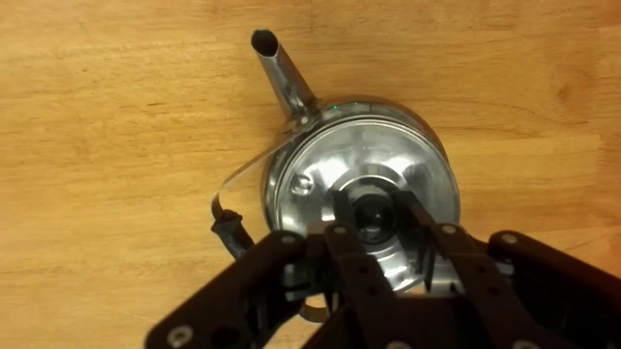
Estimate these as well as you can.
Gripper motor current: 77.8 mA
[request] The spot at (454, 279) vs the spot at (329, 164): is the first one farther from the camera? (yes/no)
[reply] no
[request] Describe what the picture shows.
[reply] A black gripper reaches over a shiny metal kettle sitting on a light brown wooden surface, seen from above.
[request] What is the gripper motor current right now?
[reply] The gripper motor current is 77.8 mA.
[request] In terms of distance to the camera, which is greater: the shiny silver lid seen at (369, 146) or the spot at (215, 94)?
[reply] the spot at (215, 94)
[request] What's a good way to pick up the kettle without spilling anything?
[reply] Lift it slowly by its handle and keep it level so nothing pours from the spout.
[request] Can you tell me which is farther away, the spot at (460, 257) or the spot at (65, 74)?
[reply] the spot at (65, 74)
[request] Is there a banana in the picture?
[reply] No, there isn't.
